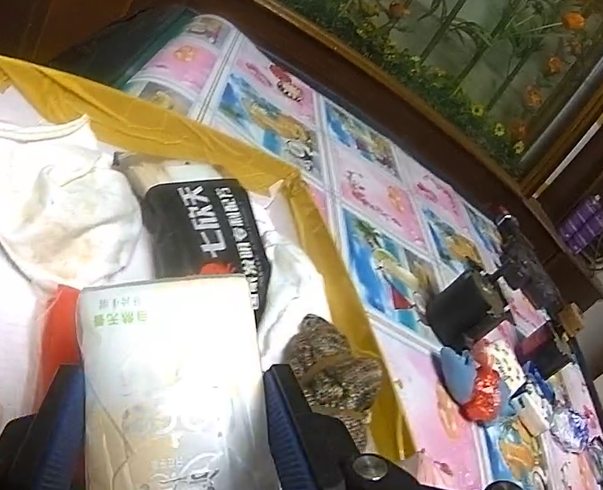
If I'm looking through this camera, how far away is the surface at (214,231)? Answer in cm. Reply in plain English. -> It's roughly 23.6 cm from the lens.
Depth of the surface at (571,296) from the viewer? Answer in cm. Reply in plain English. -> Roughly 171.9 cm from the viewpoint.
Which is closest to the camera between the surface at (510,148) and the surface at (460,472)? Reply in plain English. -> The surface at (460,472), by the look of it.
is the surface at (351,371) behind the surface at (313,17) depth-wise -> nope
Is the surface at (544,489) at less than 70 cm from the camera? -> yep
distance from the surface at (460,472) to the surface at (571,296)? Answer in cm. Reply in plain English. -> Straight line: 172.7 cm.
distance the surface at (510,148) and the surface at (313,17)
Answer in cm. Reply in plain English. -> About 82.0 cm, straight-line.
